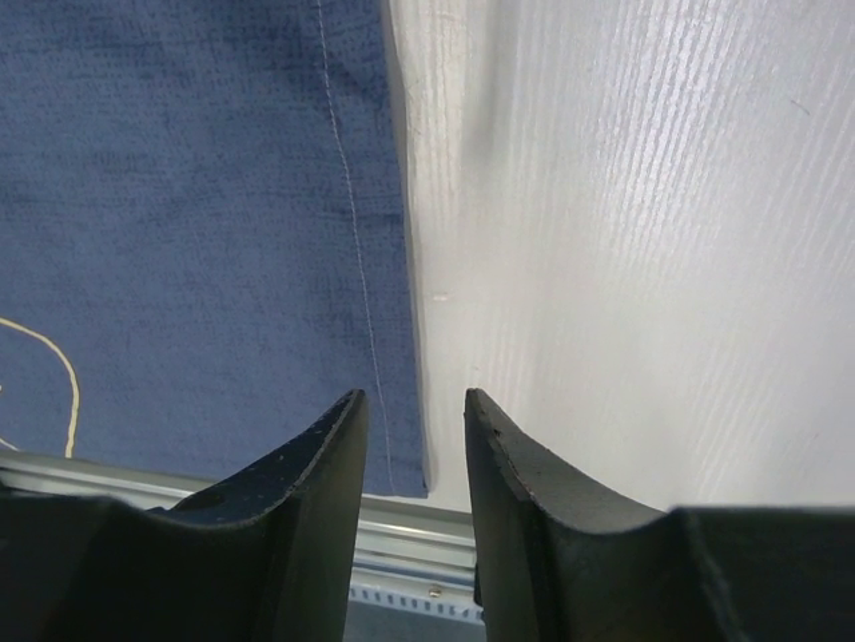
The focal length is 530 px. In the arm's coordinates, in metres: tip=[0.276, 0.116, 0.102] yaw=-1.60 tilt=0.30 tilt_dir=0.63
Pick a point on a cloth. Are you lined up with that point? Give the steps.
Cloth: at (203, 253)
Spot straight below the gripper: (457, 248)
Error right in the picture ≈ -0.118 m
Error up in the picture ≈ -0.014 m
Picture right, in the arm's axes = (cos(yaw), sin(yaw)) = (cos(-1.60), sin(-1.60)) = (-0.029, -1.000)
Picture up, in the arm's axes = (-sin(yaw), cos(yaw)) = (1.000, -0.029)
Move = error right × picture right + error up × picture up = -0.118 × (-0.029, -1.000) + (-0.014) × (1.000, -0.029) = (-0.011, 0.118) m
Goal = tip + move = (0.276, 0.116) + (-0.011, 0.118) = (0.265, 0.234) m
Distance to move = √((-0.011)² + 0.118²) = 0.119 m
Lined up (within 0.02 m)? 0.119 ≥ 0.02, so no
